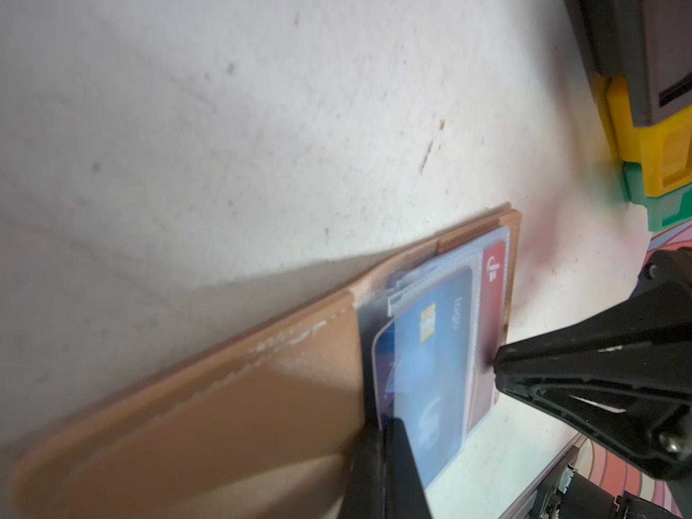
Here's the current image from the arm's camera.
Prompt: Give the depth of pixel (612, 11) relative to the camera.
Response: 0.117 meters

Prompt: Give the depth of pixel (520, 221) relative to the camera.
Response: 0.135 meters

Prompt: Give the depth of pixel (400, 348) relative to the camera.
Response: 0.091 meters

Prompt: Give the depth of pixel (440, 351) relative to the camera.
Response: 0.107 meters

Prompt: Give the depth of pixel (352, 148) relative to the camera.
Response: 0.074 meters

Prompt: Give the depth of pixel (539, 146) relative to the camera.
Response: 0.140 meters

